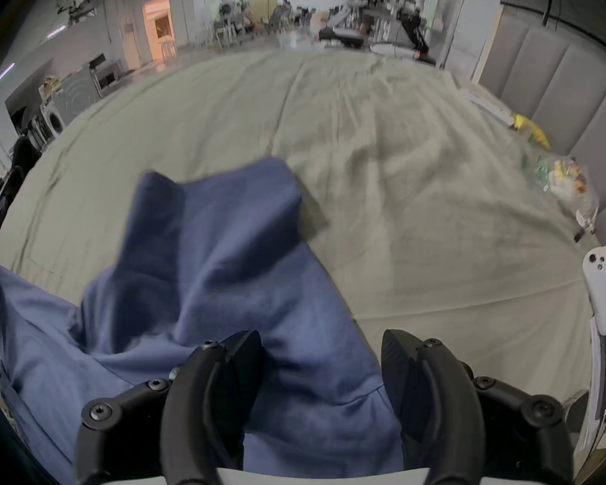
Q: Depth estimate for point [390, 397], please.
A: 8.3 centimetres
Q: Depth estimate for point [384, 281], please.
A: 12.4 centimetres
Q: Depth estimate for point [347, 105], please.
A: 24.0 centimetres
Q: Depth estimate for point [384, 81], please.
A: 30.7 centimetres
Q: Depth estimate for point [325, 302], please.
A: 11.8 centimetres
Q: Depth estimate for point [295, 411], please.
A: 9.7 centimetres
